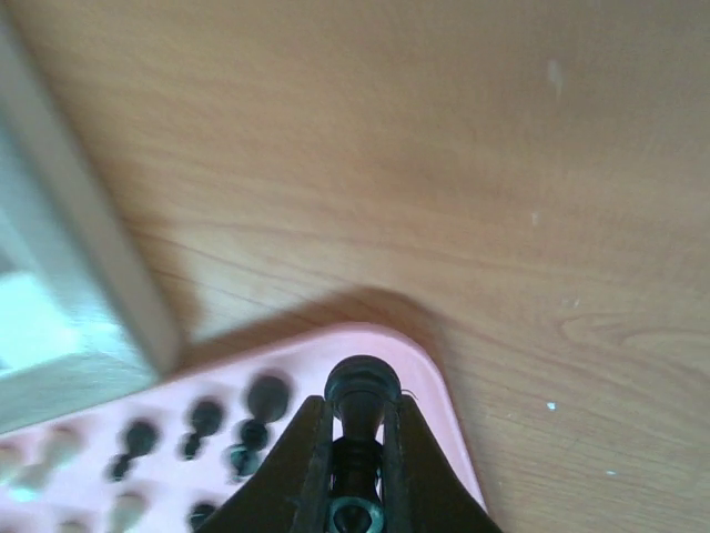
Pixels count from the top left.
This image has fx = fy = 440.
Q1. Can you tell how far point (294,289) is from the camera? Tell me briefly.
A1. The camera sees point (294,289) at a depth of 16.8cm.

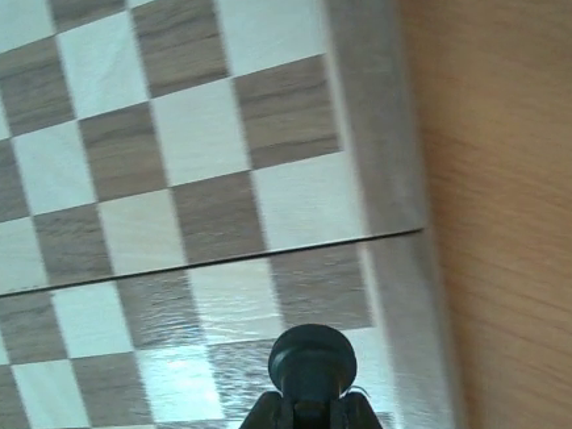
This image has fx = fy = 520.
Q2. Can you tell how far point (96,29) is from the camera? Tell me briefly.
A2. The camera sees point (96,29) at a depth of 17.9cm.

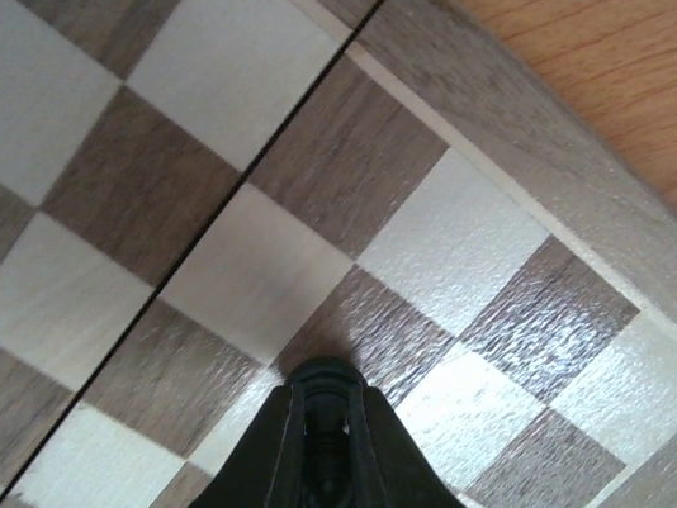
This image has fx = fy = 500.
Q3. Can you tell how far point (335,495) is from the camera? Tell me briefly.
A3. The camera sees point (335,495) at a depth of 8.1cm.

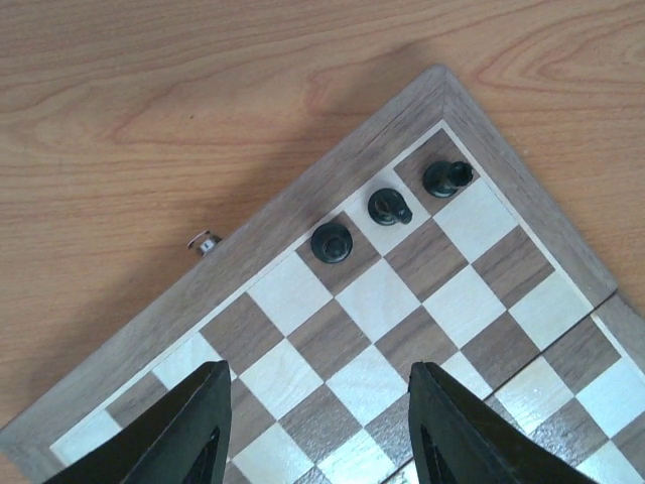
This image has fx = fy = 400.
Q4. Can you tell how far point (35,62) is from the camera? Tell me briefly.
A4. The camera sees point (35,62) at a depth of 20.7cm.

